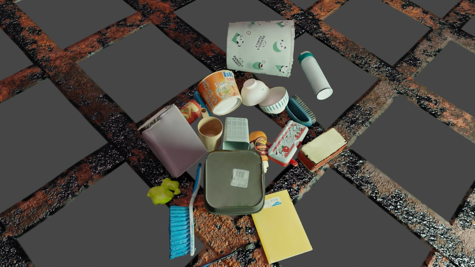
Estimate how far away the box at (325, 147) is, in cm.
119.7
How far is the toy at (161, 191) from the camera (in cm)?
108.6
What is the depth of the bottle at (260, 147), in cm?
117.8
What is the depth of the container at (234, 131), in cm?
119.0
